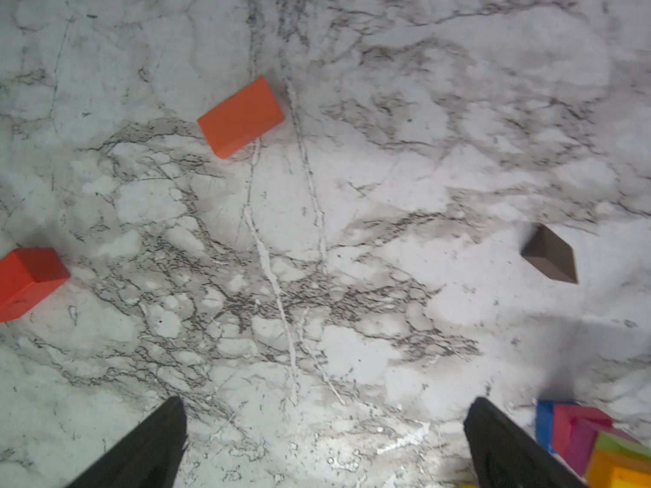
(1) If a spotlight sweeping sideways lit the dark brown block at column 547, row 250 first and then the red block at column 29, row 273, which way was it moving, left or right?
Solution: left
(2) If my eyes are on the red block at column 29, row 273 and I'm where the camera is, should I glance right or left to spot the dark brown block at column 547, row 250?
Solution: right
